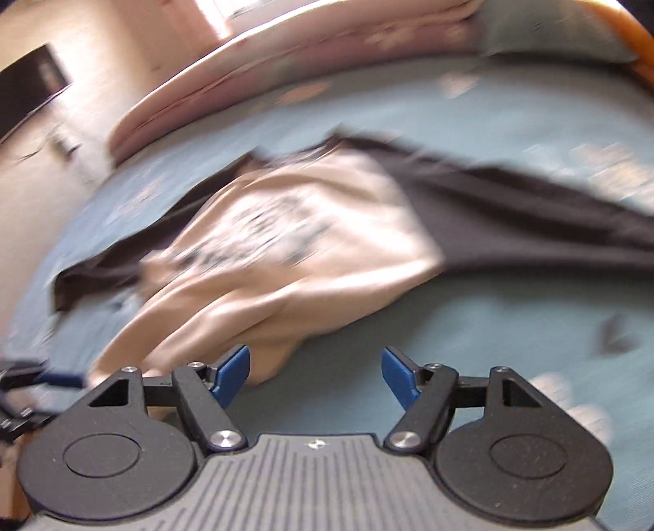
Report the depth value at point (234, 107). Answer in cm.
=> 84.7 centimetres
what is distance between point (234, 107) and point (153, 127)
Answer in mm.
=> 475 millimetres
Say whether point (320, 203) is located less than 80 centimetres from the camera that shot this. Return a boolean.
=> true
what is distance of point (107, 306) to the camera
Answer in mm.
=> 423 millimetres
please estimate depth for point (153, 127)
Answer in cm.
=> 103.4 centimetres
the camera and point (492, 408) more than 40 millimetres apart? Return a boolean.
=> true
